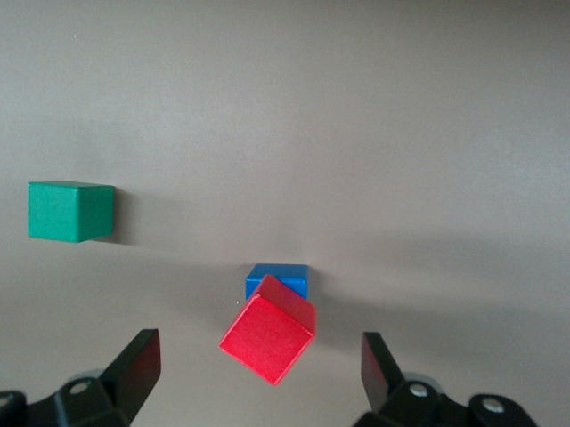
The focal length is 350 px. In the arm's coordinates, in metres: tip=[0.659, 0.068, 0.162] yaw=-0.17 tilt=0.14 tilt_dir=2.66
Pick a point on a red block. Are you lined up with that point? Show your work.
Red block: at (269, 338)
Going straight down, the gripper lands at: (292, 276)
Offset right in the image: about -0.010 m
Offset up in the image: about -0.029 m
Image right, in the arm's axes = (cos(yaw), sin(yaw)) = (cos(-0.17), sin(-0.17)) = (0.986, -0.169)
Image up, in the arm's axes = (-sin(yaw), cos(yaw)) = (0.169, 0.986)
Move = offset right * image right + offset up * image up = -0.010 * (0.986, -0.169) + (-0.029) * (0.169, 0.986) = (-0.015, -0.027) m
New position = tip + move = (0.659, 0.068) + (-0.015, -0.027) = (0.644, 0.041) m
Length of the move = sqrt((-0.015)^2 + (-0.027)^2) = 0.031 m
Lined up (within 0.02 m)? 0.031 >= 0.02, so no
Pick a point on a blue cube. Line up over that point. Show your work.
Blue cube: at (278, 277)
Going straight down, the gripper lands at: (292, 276)
Offset right in the image: about -0.011 m
Offset up in the image: about -0.001 m
Image right, in the arm's axes = (cos(yaw), sin(yaw)) = (cos(-0.17), sin(-0.17)) = (0.986, -0.169)
Image up, in the arm's axes = (-sin(yaw), cos(yaw)) = (0.169, 0.986)
Move = offset right * image right + offset up * image up = -0.011 * (0.986, -0.169) + (-0.001) * (0.169, 0.986) = (-0.011, 0.001) m
New position = tip + move = (0.659, 0.068) + (-0.011, 0.001) = (0.648, 0.069) m
Length of the move = sqrt((-0.011)^2 + 0.001^2) = 0.011 m
Lined up before the move (within 0.02 m)? 0.011 < 0.02, so yes
